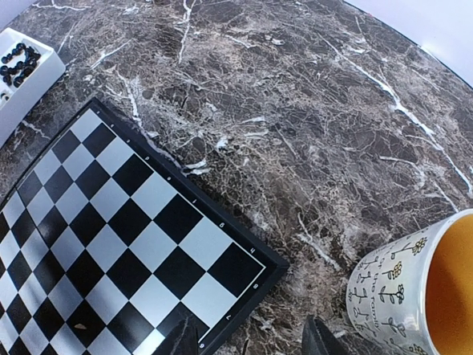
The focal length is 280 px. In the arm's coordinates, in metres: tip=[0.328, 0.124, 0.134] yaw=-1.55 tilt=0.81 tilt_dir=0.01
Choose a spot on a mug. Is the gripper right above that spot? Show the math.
Mug: at (441, 297)
Where the gripper would land: (250, 313)
Gap right in the picture ~ 0.142 m
Gap up in the picture ~ -0.001 m
Picture right, in the arm's axes = (cos(yaw), sin(yaw)) = (cos(-1.55), sin(-1.55)) = (0.021, -1.000)
Picture up, in the arm's axes = (-sin(yaw), cos(yaw)) = (1.000, 0.021)
Move = gap right * picture right + gap up * picture up = 0.142 * (0.021, -1.000) + (-0.001) * (1.000, 0.021) = (0.002, -0.142) m
Target = tip + move = (0.328, 0.124) + (0.002, -0.142) = (0.330, -0.018) m
Distance to move = sqrt(0.002**2 + (-0.142)**2) = 0.142 m
Lined up (within 0.02 m)? 0.142 >= 0.02, so no
